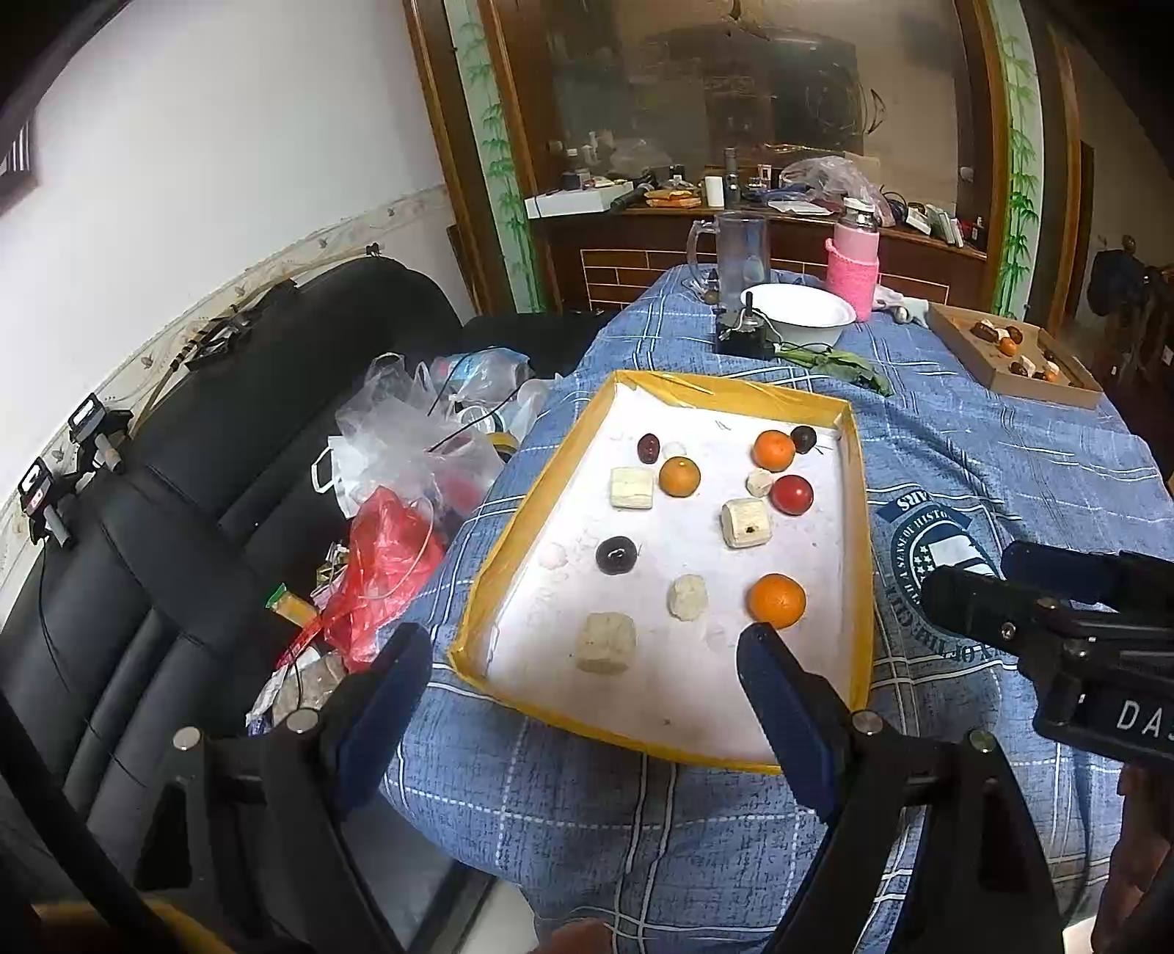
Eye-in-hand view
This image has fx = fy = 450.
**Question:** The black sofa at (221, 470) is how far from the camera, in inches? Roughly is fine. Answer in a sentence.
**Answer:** The black sofa at (221, 470) appears at a camera distance of 25 in.

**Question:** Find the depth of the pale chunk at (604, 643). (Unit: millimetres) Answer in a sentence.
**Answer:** The range from the camera to the pale chunk at (604, 643) is 247 mm.

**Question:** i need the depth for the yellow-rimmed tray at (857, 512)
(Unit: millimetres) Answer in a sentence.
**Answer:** The depth of the yellow-rimmed tray at (857, 512) is 281 mm.

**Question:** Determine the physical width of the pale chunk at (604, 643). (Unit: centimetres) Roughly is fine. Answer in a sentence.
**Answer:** To grasp the pale chunk at (604, 643), the gripper must open about 3 cm.

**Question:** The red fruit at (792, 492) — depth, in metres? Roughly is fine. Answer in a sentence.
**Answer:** From the viewpoint of this photo, the red fruit at (792, 492) is 0.31 m away.

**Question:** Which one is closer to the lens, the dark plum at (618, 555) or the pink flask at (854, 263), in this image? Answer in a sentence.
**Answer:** Between the dark plum at (618, 555) and the pink flask at (854, 263), the lens is nearest to the dark plum.

